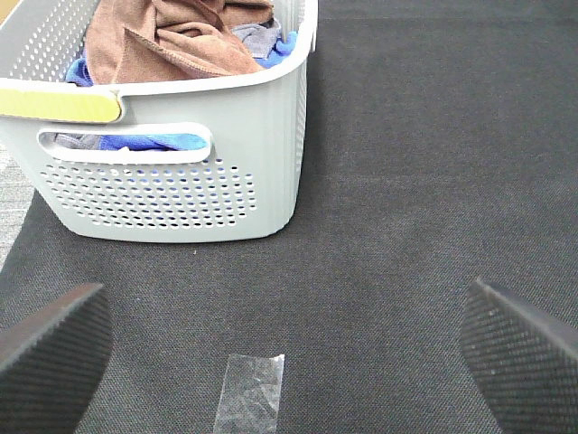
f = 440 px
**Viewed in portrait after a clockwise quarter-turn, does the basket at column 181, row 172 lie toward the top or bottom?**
top

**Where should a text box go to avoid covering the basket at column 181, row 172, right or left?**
right

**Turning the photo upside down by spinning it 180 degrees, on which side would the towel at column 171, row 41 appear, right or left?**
right

